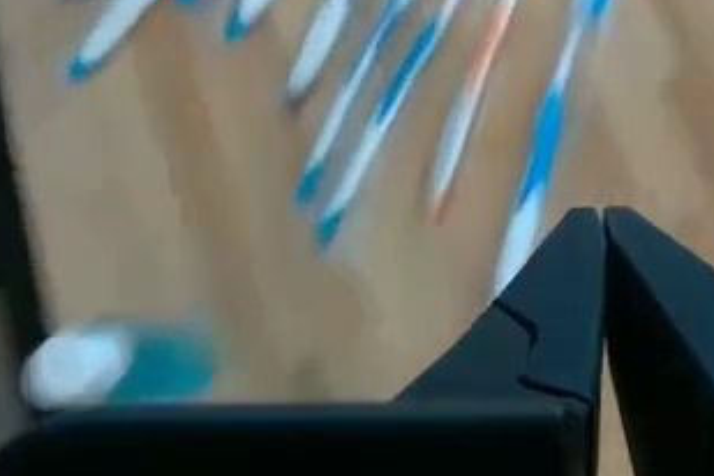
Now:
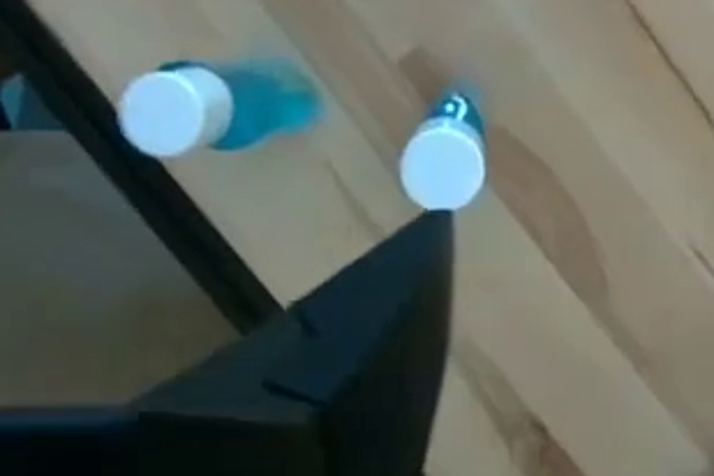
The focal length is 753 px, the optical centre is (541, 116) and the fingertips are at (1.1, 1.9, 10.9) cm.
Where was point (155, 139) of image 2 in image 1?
[50, 380]
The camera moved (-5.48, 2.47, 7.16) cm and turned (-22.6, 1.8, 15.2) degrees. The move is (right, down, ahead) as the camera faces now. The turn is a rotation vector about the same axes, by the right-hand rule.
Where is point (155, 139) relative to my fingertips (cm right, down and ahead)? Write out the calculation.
In image 1: (50, 380)
Lens distortion: too large to triangulate
Estimated depth ≈ 20.0 cm
Right of the camera = (x - centre x) * depth / focal length = (155 - 541) * 20.0 / 753 = -10.3 cm
Down from the camera = (y - centre y) * depth / focal length = (139 - 116) * 20.0 / 753 = 0.6 cm
Offset = (right, down, depth) - fingertips = (-10.3, 0.6, 20.0) - (1.1, 1.9, 10.9) = (-11.4, -1.3, 9.1) cm
Between the fingers? no
